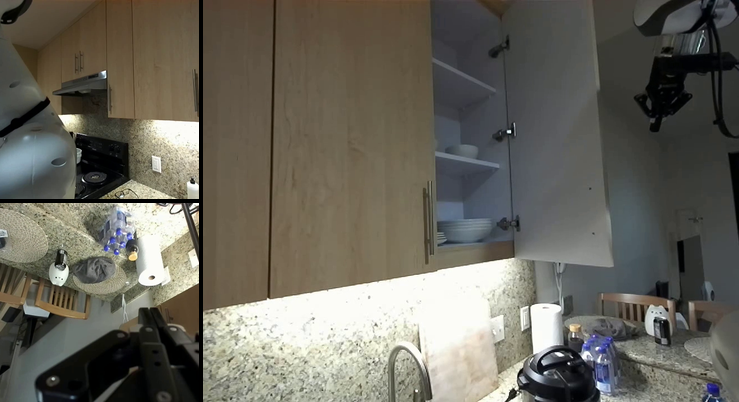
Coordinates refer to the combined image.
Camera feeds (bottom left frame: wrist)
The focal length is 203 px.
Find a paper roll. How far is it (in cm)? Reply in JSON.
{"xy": [151, 258], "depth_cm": 116.1}
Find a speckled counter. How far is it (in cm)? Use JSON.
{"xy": [69, 233], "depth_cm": 109.1}
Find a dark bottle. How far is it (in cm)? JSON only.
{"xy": [132, 244], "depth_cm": 110.6}
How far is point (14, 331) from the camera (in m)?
3.123
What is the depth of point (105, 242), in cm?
110.4
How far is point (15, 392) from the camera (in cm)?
289.6
